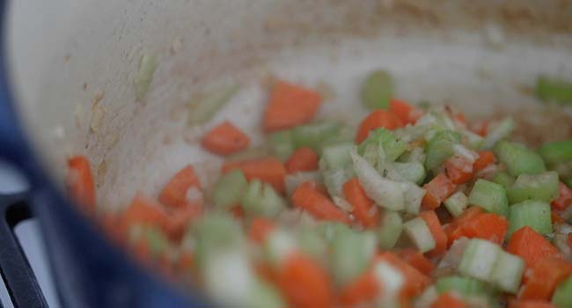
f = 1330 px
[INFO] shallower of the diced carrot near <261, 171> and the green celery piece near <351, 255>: the green celery piece
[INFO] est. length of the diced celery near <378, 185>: 0.7 inches
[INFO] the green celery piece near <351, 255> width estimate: 0.3 inches
